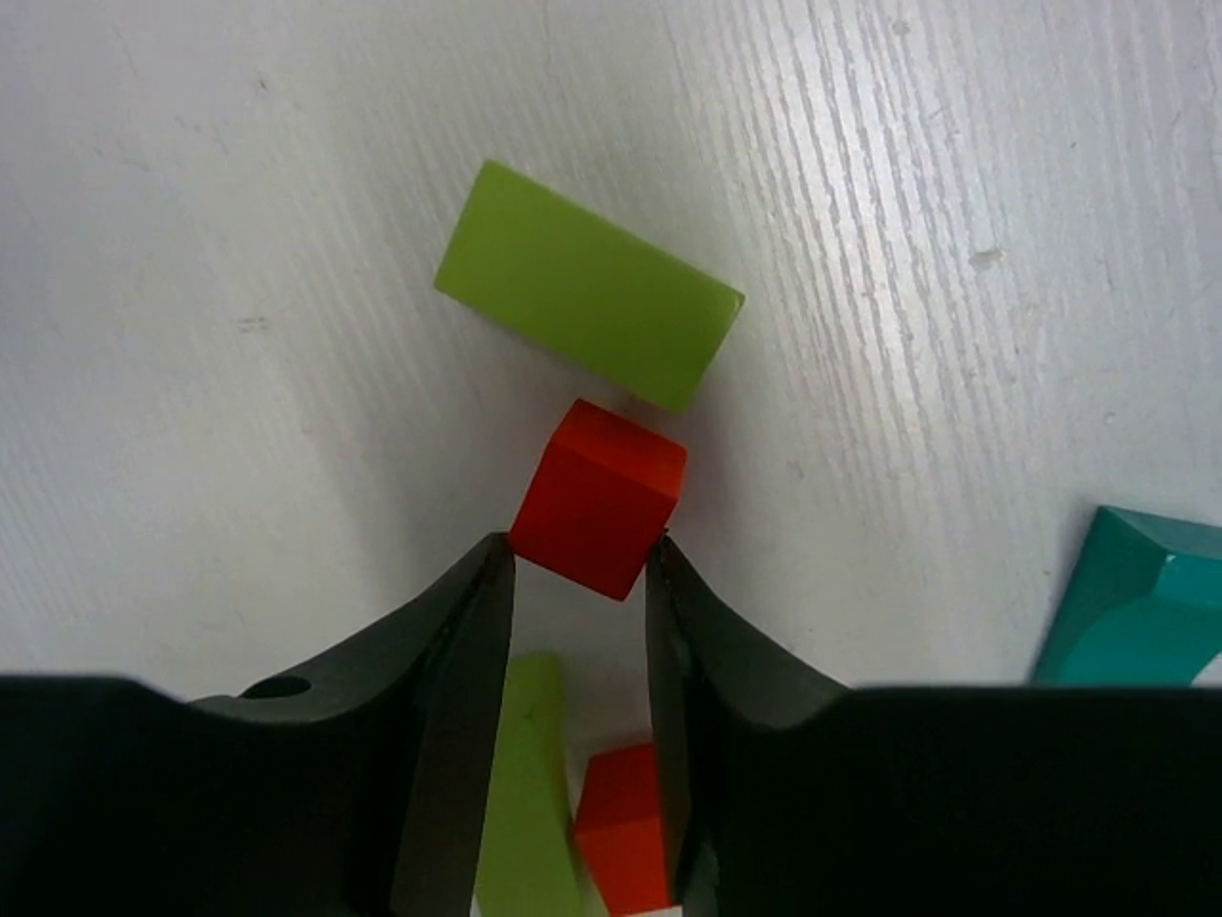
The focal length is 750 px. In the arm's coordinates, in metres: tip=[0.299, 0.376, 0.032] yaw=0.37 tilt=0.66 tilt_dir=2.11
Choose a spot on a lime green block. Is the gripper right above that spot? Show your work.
Lime green block: at (554, 272)
Where the gripper would land: (579, 553)
Gap right in the image ~ -0.002 m
Gap up in the image ~ 0.053 m
Image right, in the arm's axes = (cos(yaw), sin(yaw)) = (cos(0.37), sin(0.37)) = (0.932, 0.362)
Image up, in the arm's axes = (-sin(yaw), cos(yaw)) = (-0.362, 0.932)
Move = gap right * image right + gap up * image up = -0.002 * (0.932, 0.362) + 0.053 * (-0.362, 0.932) = (-0.021, 0.049) m
Goal = tip + move = (0.299, 0.376) + (-0.021, 0.049) = (0.278, 0.425) m
Length of the move = sqrt((-0.021)**2 + 0.049**2) = 0.053 m
Lined up (within 0.02 m)? 0.053 >= 0.02, so no
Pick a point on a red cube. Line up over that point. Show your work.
Red cube: at (600, 501)
Where the gripper would land: (579, 553)
Gap right in the image ~ 0.006 m
Gap up in the image ~ 0.014 m
Image right, in the arm's axes = (cos(yaw), sin(yaw)) = (cos(0.37), sin(0.37)) = (0.932, 0.362)
Image up, in the arm's axes = (-sin(yaw), cos(yaw)) = (-0.362, 0.932)
Move = gap right * image right + gap up * image up = 0.006 * (0.932, 0.362) + 0.014 * (-0.362, 0.932) = (0.001, 0.015) m
Goal = tip + move = (0.299, 0.376) + (0.001, 0.015) = (0.300, 0.391) m
Length of the move = sqrt(0.001**2 + 0.015**2) = 0.015 m
Lined up before moving (within 0.02 m)? 0.015 < 0.02, so yes
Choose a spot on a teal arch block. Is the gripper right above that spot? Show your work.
Teal arch block: at (1138, 616)
Where the gripper would land: (579, 553)
Gap right in the image ~ 0.105 m
Gap up in the image ~ -0.006 m
Image right, in the arm's axes = (cos(yaw), sin(yaw)) = (cos(0.37), sin(0.37)) = (0.932, 0.362)
Image up, in the arm's axes = (-sin(yaw), cos(yaw)) = (-0.362, 0.932)
Move = gap right * image right + gap up * image up = 0.105 * (0.932, 0.362) + (-0.006) * (-0.362, 0.932) = (0.100, 0.032) m
Goal = tip + move = (0.299, 0.376) + (0.100, 0.032) = (0.399, 0.408) m
Length of the move = sqrt(0.100**2 + 0.032**2) = 0.105 m
Lined up (within 0.02 m)? 0.105 >= 0.02, so no
